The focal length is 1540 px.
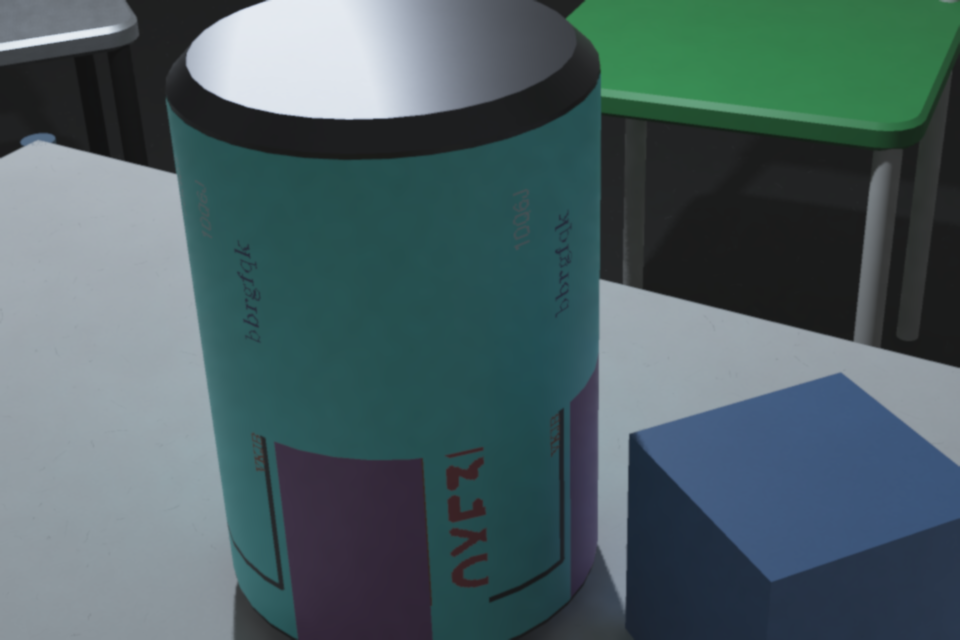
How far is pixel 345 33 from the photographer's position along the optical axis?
0.872 feet

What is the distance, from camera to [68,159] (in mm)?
496

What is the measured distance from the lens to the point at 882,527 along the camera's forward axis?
0.809ft

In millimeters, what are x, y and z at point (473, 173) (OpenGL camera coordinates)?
(-1, 23, -236)

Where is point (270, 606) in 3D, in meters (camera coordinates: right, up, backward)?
(-0.039, -0.054, -0.289)

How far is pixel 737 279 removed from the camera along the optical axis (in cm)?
218.1

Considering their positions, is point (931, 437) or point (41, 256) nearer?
point (931, 437)

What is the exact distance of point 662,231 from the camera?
2318 millimetres

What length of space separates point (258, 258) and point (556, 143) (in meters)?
0.051

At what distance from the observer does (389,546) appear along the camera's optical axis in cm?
26.8

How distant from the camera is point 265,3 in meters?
0.281

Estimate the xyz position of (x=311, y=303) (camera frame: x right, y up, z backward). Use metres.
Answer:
(-0.027, 0.003, -0.246)

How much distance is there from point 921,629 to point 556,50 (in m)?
0.114

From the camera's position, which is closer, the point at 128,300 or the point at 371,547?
the point at 371,547

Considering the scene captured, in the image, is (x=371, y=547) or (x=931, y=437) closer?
(x=371, y=547)

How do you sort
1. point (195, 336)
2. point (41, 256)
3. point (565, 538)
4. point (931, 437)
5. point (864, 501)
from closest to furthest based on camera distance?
point (864, 501) < point (565, 538) < point (931, 437) < point (195, 336) < point (41, 256)

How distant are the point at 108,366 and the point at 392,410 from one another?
152mm

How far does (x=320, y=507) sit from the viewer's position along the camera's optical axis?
267 mm

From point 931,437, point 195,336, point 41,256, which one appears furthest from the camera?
point 41,256

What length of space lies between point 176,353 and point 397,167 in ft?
0.564

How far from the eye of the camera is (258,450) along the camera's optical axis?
0.269 metres

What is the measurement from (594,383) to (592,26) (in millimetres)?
1521

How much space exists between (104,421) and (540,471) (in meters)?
0.134
